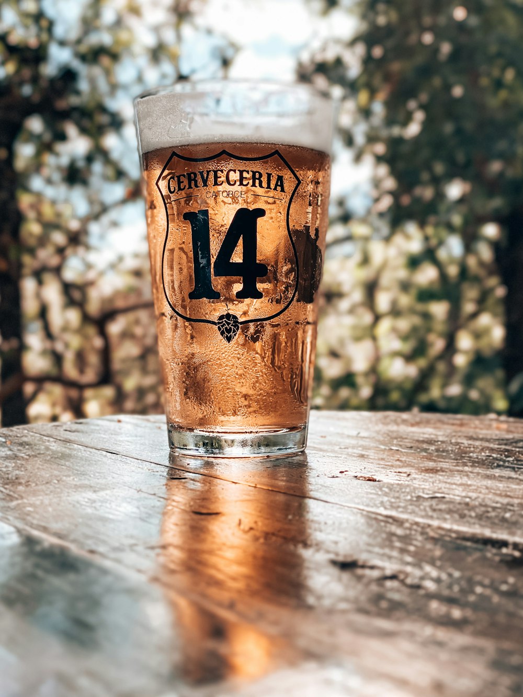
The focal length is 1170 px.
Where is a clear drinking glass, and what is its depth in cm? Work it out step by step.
Location: (235, 259)
Edge pixels: (235, 83), (238, 454)
Size in pixels = sqrt((238 - 235)^2 + (454 - 83)^2) = 371 px
Physical size ≈ 15.2 cm
Depth = focal length * physical size / size in pixels = 1170 * 15.2 / 371 = 47.9 cm
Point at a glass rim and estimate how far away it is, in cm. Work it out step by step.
Location: (236, 83)
Edge pixels: (133, 100), (326, 90)
Size in pixels = sqrt((326 - 133)^2 + (100 - 90)^2) = 193 px
Physical size ≈ 8.0 cm
Depth = focal length * physical size / size in pixels = 1170 * 8.0 / 193 = 48.5 cm
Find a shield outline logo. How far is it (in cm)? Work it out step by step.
Location: (288, 230)
Edge pixels: (227, 150), (228, 339)
Size in pixels = sqrt((228 - 227)^2 + (339 - 150)^2) = 189 px
Physical size ≈ 7.7 cm
Depth = focal length * physical size / size in pixels = 1170 * 7.7 / 189 = 47.7 cm
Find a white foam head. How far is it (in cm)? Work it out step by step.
Location: (234, 115)
Edge pixels: (136, 115), (331, 115)
Size in pixels = 331 - 136 = 195 px
Physical size ≈ 8.1 cm
Depth = focal length * physical size / size in pixels = 1170 * 8.1 / 195 = 48.6 cm
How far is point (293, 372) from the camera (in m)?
0.487
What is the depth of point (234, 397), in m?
0.475
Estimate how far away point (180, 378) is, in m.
0.487
